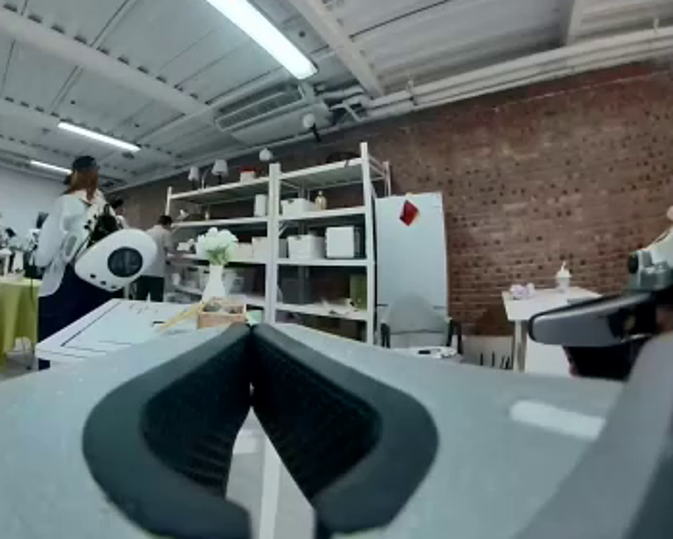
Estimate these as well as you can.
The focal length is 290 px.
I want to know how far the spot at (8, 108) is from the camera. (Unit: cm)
Around 194.6 cm.
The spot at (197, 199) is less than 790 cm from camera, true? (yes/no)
Yes.
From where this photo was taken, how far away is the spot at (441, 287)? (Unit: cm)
Around 229.2 cm.
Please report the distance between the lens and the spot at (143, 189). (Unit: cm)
Around 519.7 cm.
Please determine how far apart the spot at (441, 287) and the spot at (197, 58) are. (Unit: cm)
Around 302.2 cm.
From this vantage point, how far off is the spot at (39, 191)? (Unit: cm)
Around 359.1 cm.
